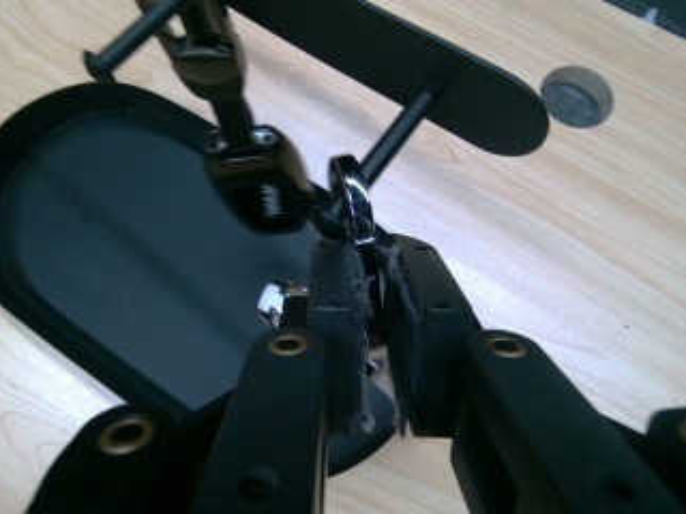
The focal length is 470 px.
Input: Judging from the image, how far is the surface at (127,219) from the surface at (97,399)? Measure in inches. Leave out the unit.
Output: 4.3
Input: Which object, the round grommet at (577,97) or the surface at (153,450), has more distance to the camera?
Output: round grommet at (577,97)
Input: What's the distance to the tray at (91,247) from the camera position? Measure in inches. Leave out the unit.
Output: 11.3
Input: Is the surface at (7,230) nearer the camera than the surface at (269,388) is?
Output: no
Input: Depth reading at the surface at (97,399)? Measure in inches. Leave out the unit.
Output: 10.4
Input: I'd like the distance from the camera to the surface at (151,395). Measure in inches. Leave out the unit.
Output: 10.4
